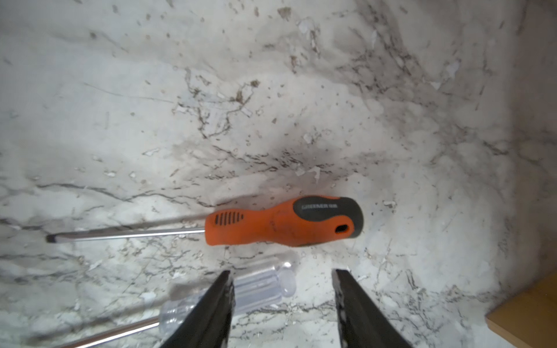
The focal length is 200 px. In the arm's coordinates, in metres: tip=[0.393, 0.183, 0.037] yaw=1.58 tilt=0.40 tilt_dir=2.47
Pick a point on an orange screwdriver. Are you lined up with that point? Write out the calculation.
Orange screwdriver: at (271, 221)
Where the gripper would land: (269, 253)
Offset right in the picture ≈ -0.003 m
Offset up in the picture ≈ 0.027 m
Picture right, in the arm's axes = (cos(yaw), sin(yaw)) = (cos(1.58), sin(1.58)) = (-0.009, 1.000)
Picture up, in the arm's axes = (-sin(yaw), cos(yaw)) = (-1.000, -0.009)
Move = offset right × picture right + offset up × picture up = -0.003 × (-0.009, 1.000) + 0.027 × (-1.000, -0.009) = (-0.027, -0.003) m
Target = tip + move = (0.393, 0.183) + (-0.027, -0.003) = (0.366, 0.180) m
Length of the move = √((-0.027)² + (-0.003)²) = 0.027 m
Lined up (within 0.02 m)? 0.027 ≥ 0.02, so no
